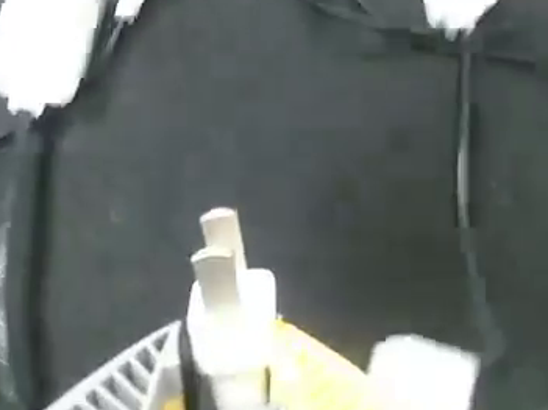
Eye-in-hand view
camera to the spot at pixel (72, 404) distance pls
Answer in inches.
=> around 4 in
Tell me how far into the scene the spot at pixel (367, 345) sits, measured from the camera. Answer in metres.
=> around 0.26 m
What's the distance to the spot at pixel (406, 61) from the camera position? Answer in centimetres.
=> around 28 cm
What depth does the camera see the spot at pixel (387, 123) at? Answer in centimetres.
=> around 28 cm
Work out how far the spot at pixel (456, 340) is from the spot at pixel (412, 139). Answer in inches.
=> around 3 in
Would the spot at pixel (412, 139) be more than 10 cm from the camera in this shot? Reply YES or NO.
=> YES
